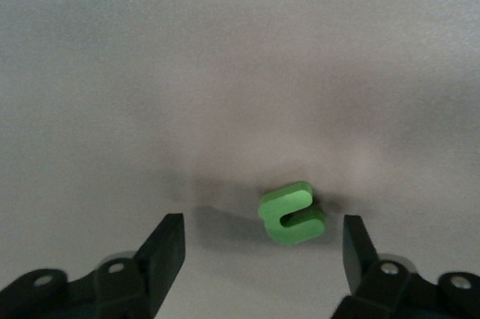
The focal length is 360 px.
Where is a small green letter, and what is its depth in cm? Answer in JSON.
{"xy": [292, 212], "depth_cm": 15.7}
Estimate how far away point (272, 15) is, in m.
0.136
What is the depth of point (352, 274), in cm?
13.5
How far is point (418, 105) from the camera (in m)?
0.142
